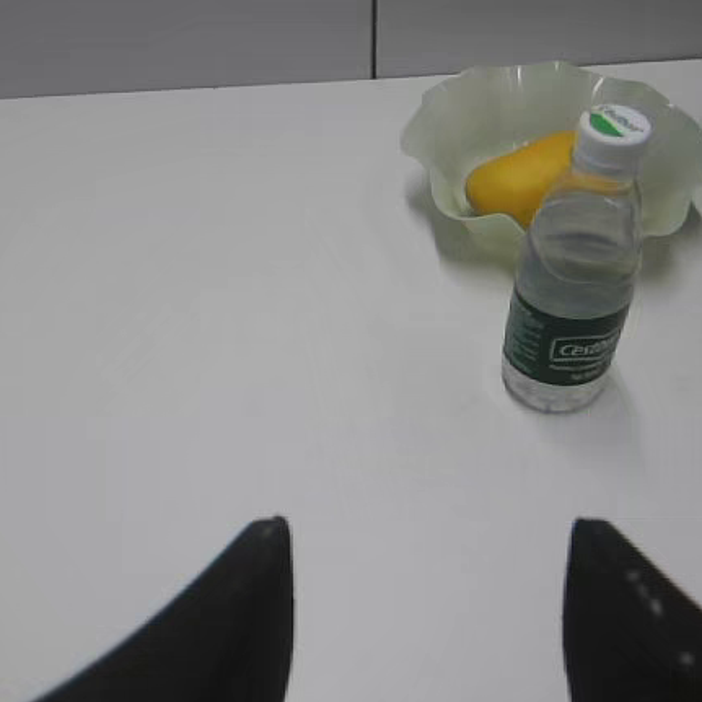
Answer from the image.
how wide the bottle is?
a) 0.06m
b) 0.12m
c) 0.03m
a

Need depth of the mango from the camera.
a) 0.53m
b) 0.26m
c) 0.13m
a

What distance is the bottle from the camera at?
a) 0.24m
b) 0.57m
c) 0.37m
d) 0.16m
c

